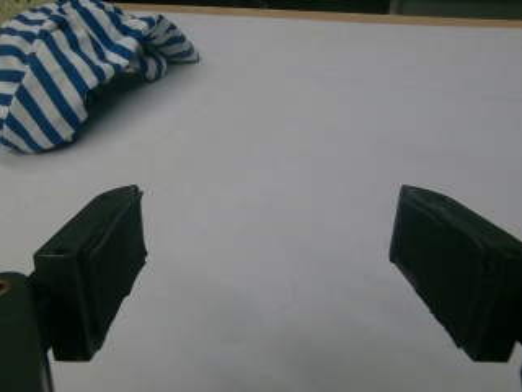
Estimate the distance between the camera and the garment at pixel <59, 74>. Estimated at 252 mm.
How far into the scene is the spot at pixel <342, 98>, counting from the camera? About 295 mm from the camera.
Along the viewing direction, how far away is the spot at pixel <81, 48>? Approximately 271 mm.
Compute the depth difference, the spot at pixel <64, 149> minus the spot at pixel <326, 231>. Roughly 79 mm farther from the camera.
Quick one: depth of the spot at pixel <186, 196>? I'd say 218 mm.
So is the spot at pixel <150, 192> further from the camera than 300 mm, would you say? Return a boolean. false
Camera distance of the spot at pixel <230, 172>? That's 233 mm.
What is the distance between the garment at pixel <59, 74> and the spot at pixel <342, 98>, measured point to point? Close to 220 mm.
